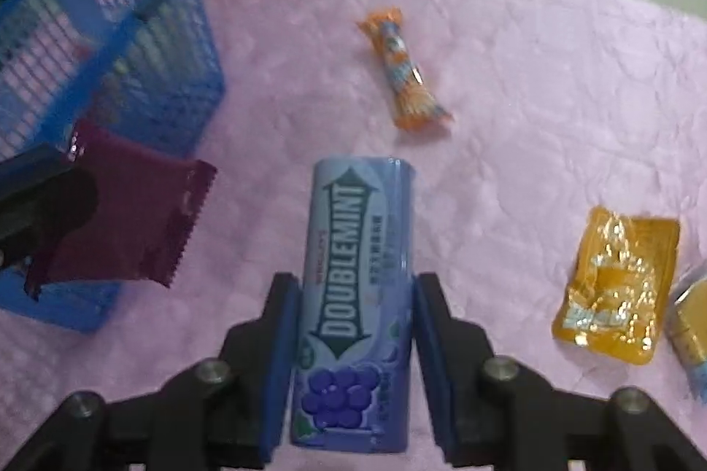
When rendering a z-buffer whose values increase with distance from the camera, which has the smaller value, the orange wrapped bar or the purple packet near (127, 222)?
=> the purple packet
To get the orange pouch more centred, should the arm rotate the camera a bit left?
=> no
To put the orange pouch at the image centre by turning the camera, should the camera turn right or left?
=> right
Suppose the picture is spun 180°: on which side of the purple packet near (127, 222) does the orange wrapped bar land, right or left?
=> left
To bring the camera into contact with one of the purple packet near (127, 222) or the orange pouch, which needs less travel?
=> the purple packet
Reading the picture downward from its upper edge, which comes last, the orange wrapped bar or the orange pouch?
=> the orange pouch
